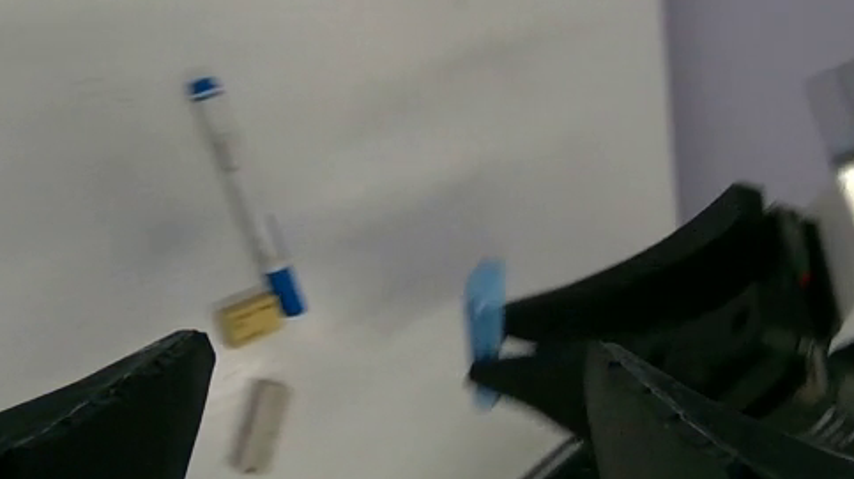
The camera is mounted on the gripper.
How much lateral travel brings the tool tip in line with the pen seen at (244, 193)? 0.096 m left
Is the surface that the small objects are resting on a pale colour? Yes, the surface is a pale, whitish colour.
Should you shift left or right to be lined up with the grey block seen at (259, 425)? left
What lateral correction lines the TCP up with the spot seen at (248, 315)? 0.093 m left
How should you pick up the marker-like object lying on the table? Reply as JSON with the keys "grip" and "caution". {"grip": "close the fingers across the middle of its narrow barrel", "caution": "avoid pulling on the cap, which could come off"}
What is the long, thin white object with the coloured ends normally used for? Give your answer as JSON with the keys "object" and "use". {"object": "pen or marker", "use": "writing or drawing"}
